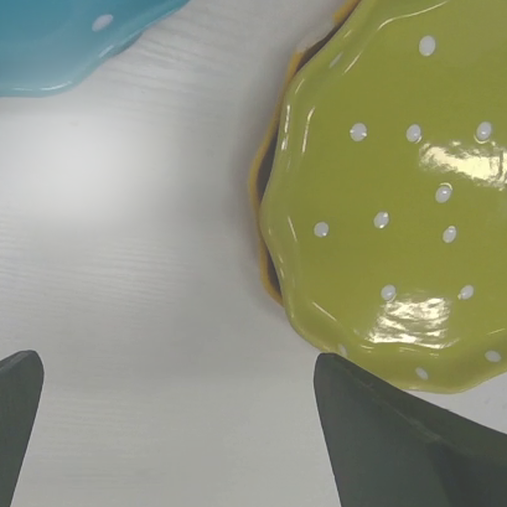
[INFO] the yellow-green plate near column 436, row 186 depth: 8 inches
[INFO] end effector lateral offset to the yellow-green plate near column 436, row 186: right: 4 inches
